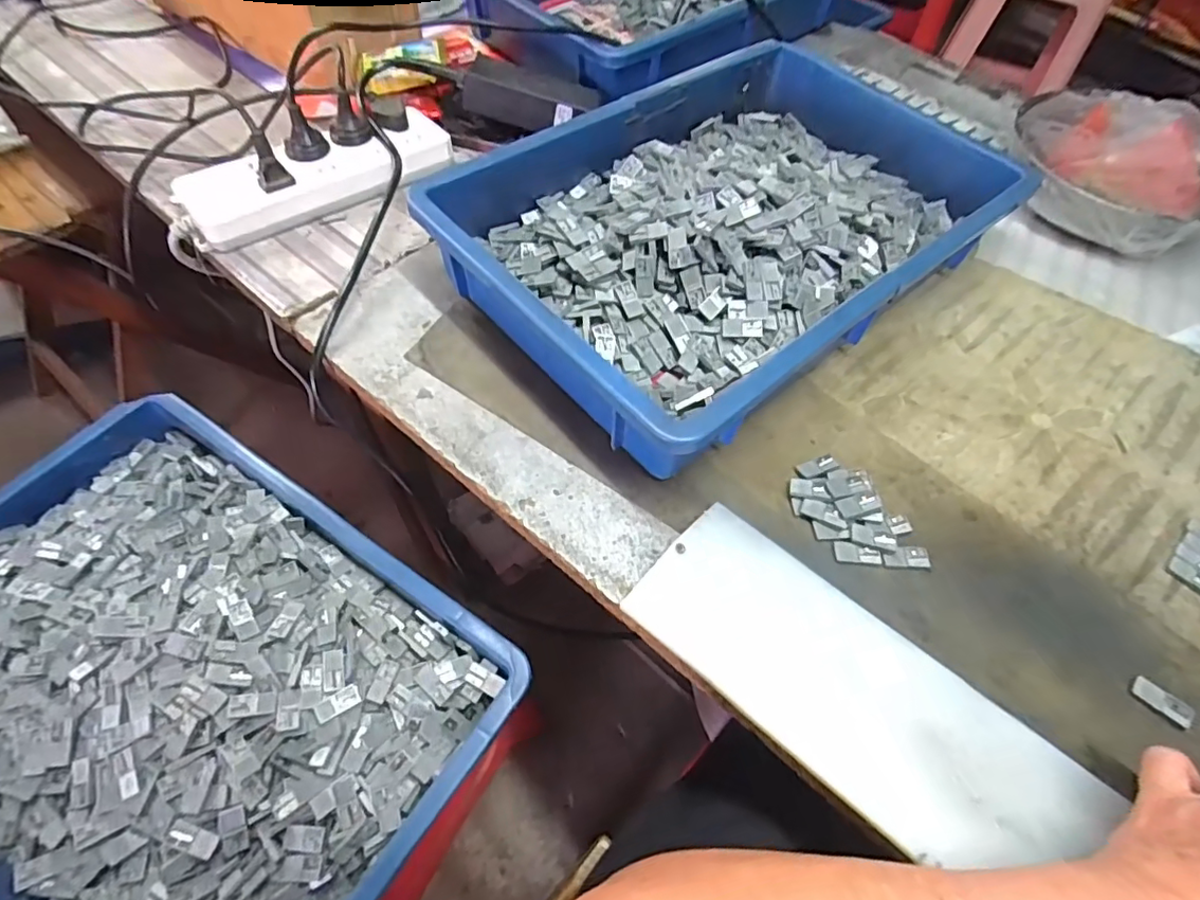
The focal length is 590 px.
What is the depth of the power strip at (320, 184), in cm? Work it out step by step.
Edges: (185, 216), (449, 137)
Real size ≈ 24.7 cm
Size in pixels = √((449 − 185)² + (216 − 137)²) = 276 px
Depth = focal length × real size / size in pixels = 590 × 24.7 / 276 = 52.8 cm
